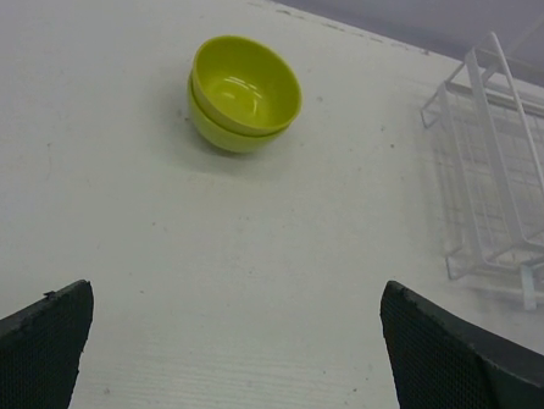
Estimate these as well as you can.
what depth is the surface at column 23, row 238 at ~39.5 cm
Any idea how far the surface at column 343, row 23 is from the surface at column 342, row 375? ~50.1 cm
Checking: how far is the surface at column 331, row 165 from my camera right now? ~55.8 cm
Distance between the surface at column 312, row 166 and the surface at column 450, row 175 please ~20.1 cm
Distance of the surface at column 460, row 220 from the lens? ~59.0 cm
